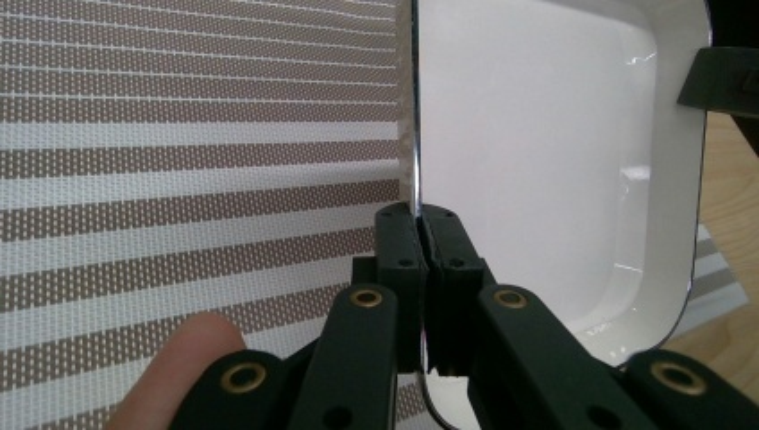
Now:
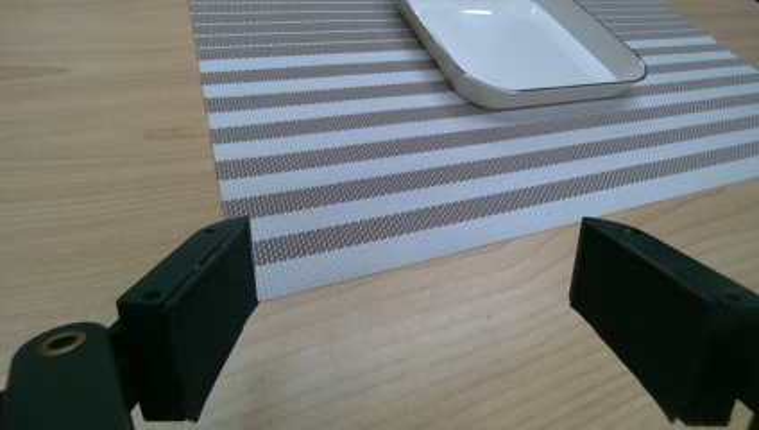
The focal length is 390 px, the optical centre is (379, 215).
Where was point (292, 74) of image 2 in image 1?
[1, 167]
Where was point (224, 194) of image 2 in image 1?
out of view
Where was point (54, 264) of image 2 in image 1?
out of view
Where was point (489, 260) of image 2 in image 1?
out of view
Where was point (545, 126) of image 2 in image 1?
hidden
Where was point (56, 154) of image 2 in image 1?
out of view
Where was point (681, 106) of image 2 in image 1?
hidden
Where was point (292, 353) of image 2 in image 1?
out of view
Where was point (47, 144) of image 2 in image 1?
out of view
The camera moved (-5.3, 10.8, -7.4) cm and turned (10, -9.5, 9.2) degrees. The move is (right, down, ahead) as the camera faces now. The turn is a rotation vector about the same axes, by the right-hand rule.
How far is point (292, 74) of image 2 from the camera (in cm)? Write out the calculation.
Match in image 1: (1, 167)
Lens distortion: small
With the camera's turn undone = (1, 167) rotated by (-10, 9.5, -9.2) degrees = (111, 286)
Parallax in y = 286 − 74 = 212 px
Pixels from centre = 286 − 215 = 71 px
Depth = (focal length × move down − pixels from centre × move ahead) ÷ parallax = (390 × 10.8 − 71 × (-7.4)) ÷ 212 = (4212 − (-525.4)) ÷ 212 = 4737.4 ÷ 212 = 22.3 cm
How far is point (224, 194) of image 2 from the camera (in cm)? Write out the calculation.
Match in image 1: out of view, so can't triangulate
Estimated depth ≈ 16.7 cm
